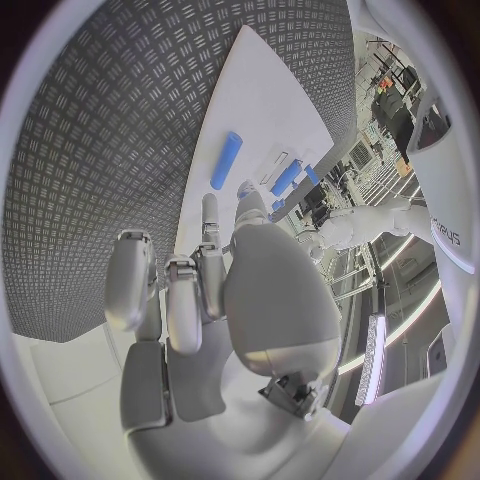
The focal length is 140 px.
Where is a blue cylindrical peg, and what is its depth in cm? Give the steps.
Pixel: (227, 159)
Edge pixels: (215, 189), (236, 134)
Size in pixels = √((236 − 215)² + (189 − 134)²) = 59 px
Actual size ≈ 5.2 cm
Distance = focal length × actual size / size in pixels = 140 × 5.2 / 59 = 12.3 cm
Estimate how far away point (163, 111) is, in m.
0.064
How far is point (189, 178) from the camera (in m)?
0.125
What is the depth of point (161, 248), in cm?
19.8
